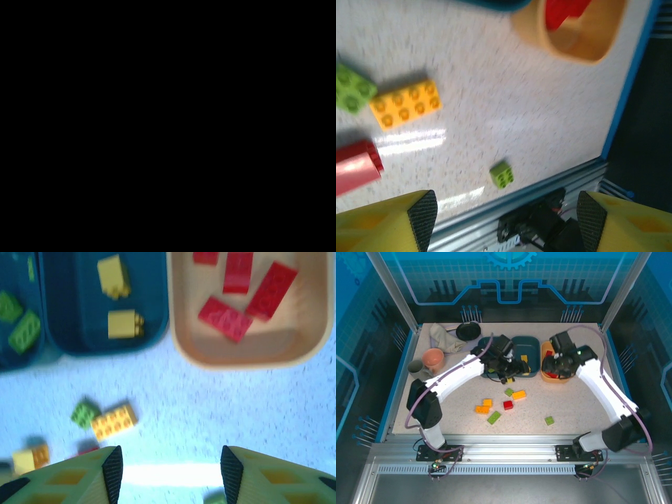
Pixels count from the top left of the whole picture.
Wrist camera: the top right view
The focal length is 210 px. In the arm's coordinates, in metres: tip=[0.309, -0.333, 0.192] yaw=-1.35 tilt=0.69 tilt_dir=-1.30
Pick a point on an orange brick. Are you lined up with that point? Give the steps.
Orange brick: at (405, 103)
Where the gripper would land if it went straight down: (409, 108)
Offset right in the picture ≈ -0.003 m
Offset up in the picture ≈ 0.007 m
Picture right, in the arm's axes = (cos(yaw), sin(yaw)) = (cos(-1.35), sin(-1.35)) = (0.219, -0.976)
Picture up, in the arm's axes = (-sin(yaw), cos(yaw)) = (0.976, 0.219)
Move = offset right · picture right + offset up · picture up = -0.003 · (0.219, -0.976) + 0.007 · (0.976, 0.219) = (0.006, 0.004) m
Goal = tip + move = (0.309, -0.333) + (0.006, 0.004) = (0.315, -0.329) m
Distance to move = √(0.006² + 0.004²) = 0.007 m
Lined up (within 0.02 m)? 0.007 < 0.02, so yes
